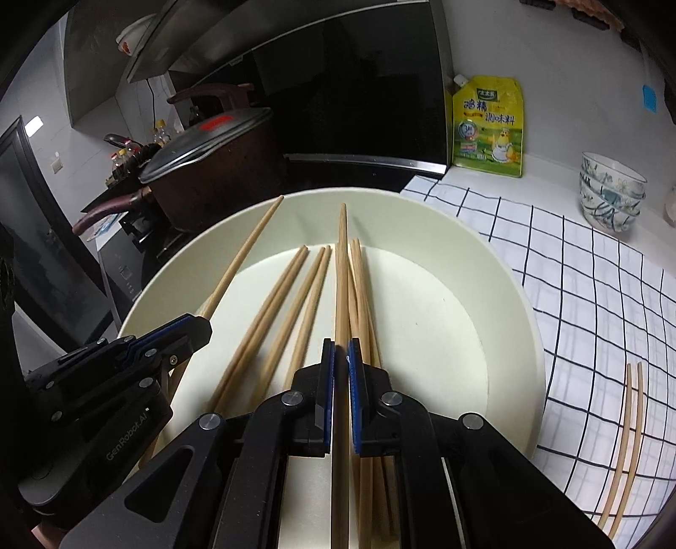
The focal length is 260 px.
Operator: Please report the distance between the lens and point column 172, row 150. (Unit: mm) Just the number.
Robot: 208
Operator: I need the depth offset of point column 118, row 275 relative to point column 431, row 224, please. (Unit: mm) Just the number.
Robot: 225
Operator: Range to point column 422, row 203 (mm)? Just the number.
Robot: 179
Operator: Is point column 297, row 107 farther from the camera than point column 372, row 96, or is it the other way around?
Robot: point column 297, row 107
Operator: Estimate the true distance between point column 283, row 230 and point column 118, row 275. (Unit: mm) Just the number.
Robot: 449
